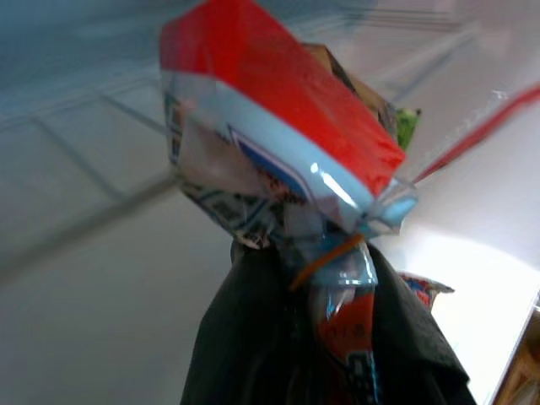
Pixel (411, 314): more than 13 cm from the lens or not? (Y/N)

N

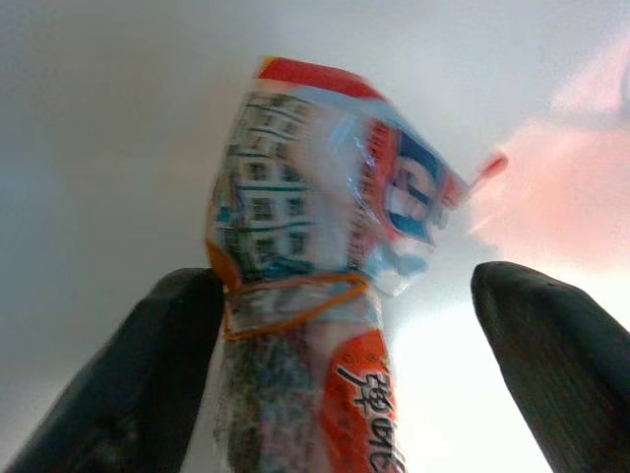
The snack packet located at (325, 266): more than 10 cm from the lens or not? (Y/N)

N

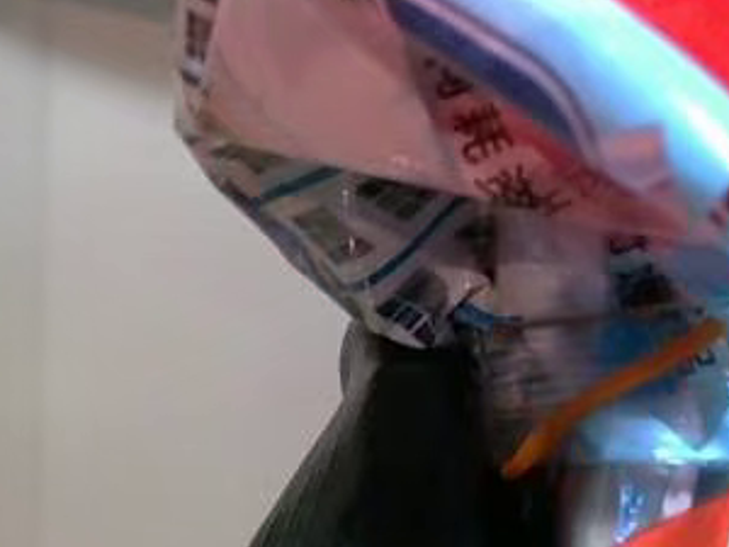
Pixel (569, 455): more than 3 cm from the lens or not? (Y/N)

Y

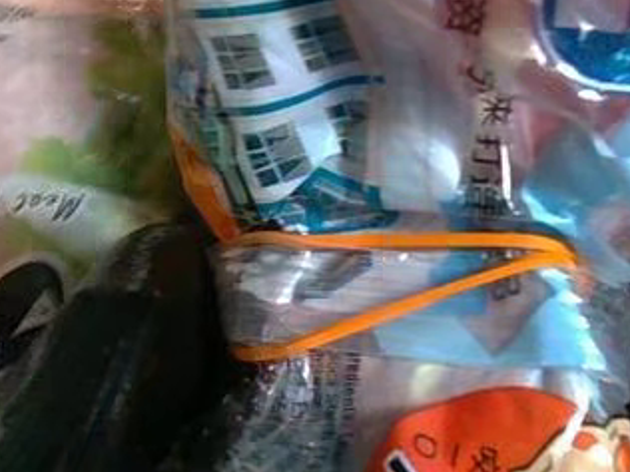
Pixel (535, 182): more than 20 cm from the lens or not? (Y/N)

N

